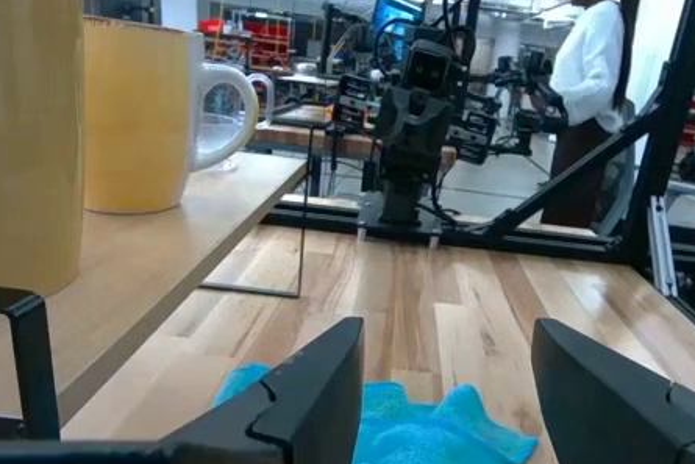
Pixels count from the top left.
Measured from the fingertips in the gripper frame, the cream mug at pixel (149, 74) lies 0.147 metres left, 0.055 metres up and 0.180 metres forward.
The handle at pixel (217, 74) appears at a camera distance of 0.300 metres.
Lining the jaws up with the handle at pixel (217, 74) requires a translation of 0.126 metres left and 0.054 metres up.
